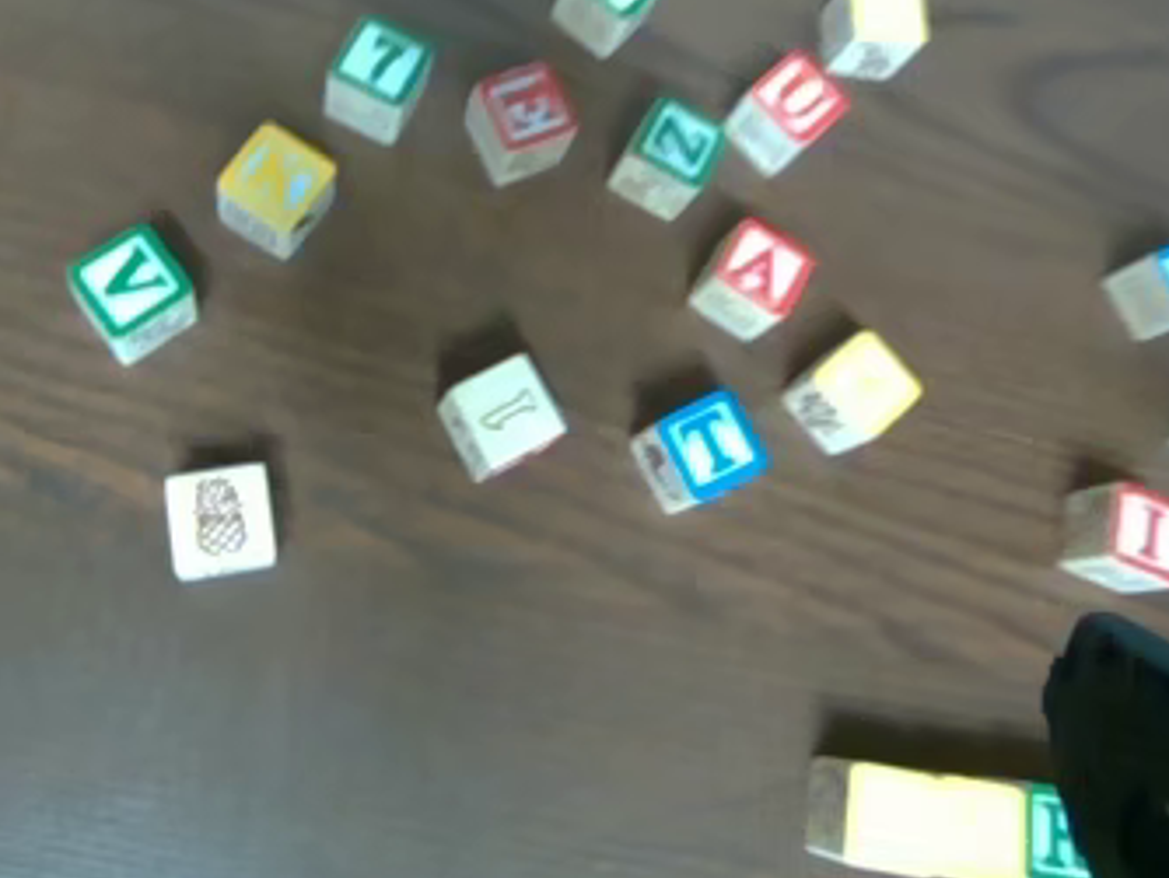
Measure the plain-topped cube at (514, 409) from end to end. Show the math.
True size ≈ 3.5 cm
Opposite edges: (454, 440), (548, 393)
Size in the image = √((548 − 454)² + (440 − 393)²) = 105 px
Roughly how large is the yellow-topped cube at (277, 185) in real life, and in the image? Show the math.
True size ≈ 3.9 cm
Opposite edges: (243, 237), (306, 144)
Size in the image = √((306 − 243)² + (237 − 144)²) = 112 px
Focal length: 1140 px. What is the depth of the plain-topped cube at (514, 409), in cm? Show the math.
Distance = focal length × true size ÷ size in the image = 1140 × 3.5 ÷ 105 = 38.0 cm
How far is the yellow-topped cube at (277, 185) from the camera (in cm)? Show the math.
Distance = focal length × true size ÷ size in the image = 1140 × 3.9 ÷ 112 = 39.7 cm
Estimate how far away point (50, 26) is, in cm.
42.6
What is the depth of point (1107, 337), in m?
0.462
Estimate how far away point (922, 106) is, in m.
0.485
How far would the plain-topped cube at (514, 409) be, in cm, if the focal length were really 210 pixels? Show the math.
Distance = focal length × true size ÷ size in the image = 210 × 3.5 ÷ 105 = 7.0 cm
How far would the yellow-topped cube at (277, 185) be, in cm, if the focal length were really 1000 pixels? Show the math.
Distance = focal length × true size ÷ size in the image = 1000 × 3.9 ÷ 112 = 34.8 cm
